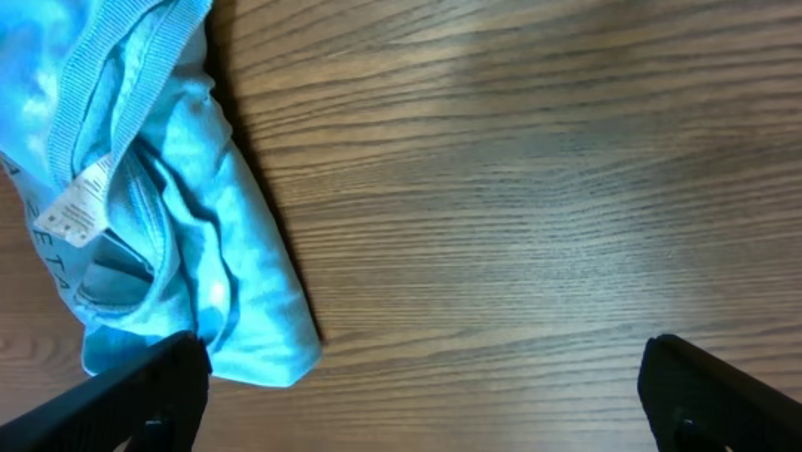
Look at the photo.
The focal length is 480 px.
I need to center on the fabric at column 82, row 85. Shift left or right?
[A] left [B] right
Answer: [A] left
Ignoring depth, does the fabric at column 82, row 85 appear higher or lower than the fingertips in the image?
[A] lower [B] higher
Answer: [B] higher
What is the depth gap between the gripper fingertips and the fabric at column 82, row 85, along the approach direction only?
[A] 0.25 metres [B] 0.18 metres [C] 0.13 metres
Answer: [C] 0.13 metres
